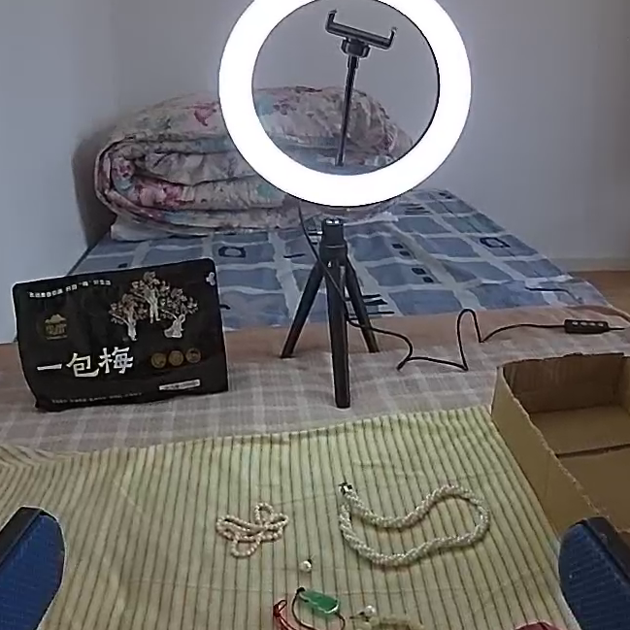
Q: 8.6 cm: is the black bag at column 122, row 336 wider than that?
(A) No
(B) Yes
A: B
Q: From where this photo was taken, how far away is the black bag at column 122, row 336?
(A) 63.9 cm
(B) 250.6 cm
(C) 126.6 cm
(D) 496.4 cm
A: A
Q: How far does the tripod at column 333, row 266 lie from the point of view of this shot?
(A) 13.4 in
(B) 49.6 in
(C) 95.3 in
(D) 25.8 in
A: D
